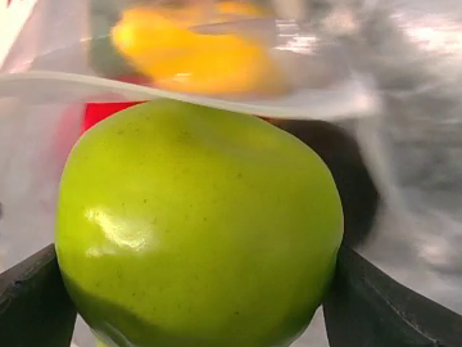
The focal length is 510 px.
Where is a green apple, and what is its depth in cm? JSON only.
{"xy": [198, 217], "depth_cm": 10.0}
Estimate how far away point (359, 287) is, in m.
0.11
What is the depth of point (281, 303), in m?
0.11
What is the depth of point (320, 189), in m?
0.11
